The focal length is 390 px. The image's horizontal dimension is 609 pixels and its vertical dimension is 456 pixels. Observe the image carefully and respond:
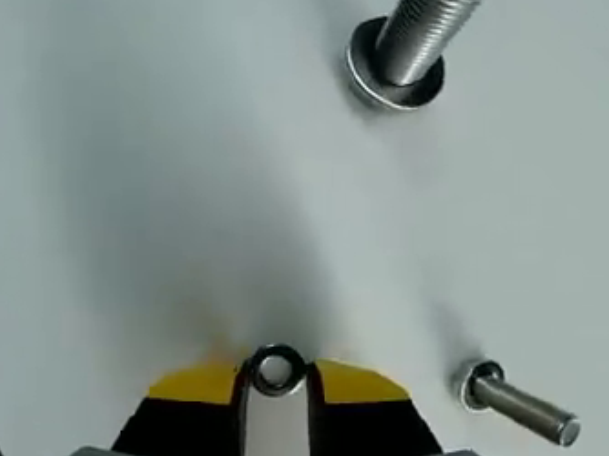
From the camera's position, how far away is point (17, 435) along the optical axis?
0.117 m

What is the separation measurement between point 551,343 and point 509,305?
0.111 feet

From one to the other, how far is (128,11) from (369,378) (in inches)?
6.58

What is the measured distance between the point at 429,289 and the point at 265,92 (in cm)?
9.5

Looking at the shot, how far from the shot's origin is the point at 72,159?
5.04 inches

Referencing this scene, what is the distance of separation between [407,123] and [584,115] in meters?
0.106

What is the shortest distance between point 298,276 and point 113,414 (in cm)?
9.0

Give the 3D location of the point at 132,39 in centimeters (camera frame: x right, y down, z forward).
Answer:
(-7.0, -7.8, 13.4)

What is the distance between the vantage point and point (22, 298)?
122mm

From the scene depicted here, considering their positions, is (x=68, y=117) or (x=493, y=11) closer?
(x=68, y=117)

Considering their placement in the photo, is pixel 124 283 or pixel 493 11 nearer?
pixel 124 283

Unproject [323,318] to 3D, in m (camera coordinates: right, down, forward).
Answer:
(0.007, 0.032, 0.133)

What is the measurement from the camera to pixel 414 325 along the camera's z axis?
13.6 centimetres

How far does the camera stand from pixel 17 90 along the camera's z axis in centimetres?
12.7

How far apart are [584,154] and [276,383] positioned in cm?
17.3

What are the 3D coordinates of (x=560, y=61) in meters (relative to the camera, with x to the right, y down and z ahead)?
(0.136, -0.081, 0.154)

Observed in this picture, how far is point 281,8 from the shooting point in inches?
5.55

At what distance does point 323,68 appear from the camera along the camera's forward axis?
0.140 metres

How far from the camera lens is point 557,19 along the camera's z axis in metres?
0.157

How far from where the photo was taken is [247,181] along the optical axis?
0.134 m
